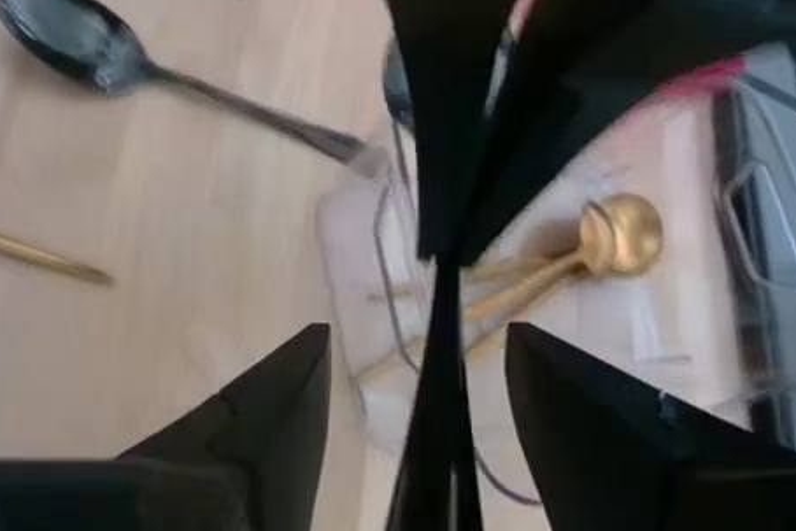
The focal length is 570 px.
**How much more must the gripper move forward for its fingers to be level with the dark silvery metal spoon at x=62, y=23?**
That'd be 16.2 cm.

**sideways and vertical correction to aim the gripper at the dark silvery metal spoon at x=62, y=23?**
The move is 13.9 cm to the left and 6.1 cm up.

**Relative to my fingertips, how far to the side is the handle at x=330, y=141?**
Estimate: 2.7 cm to the left.

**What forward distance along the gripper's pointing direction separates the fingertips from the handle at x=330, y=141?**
About 20.5 cm, forward only.

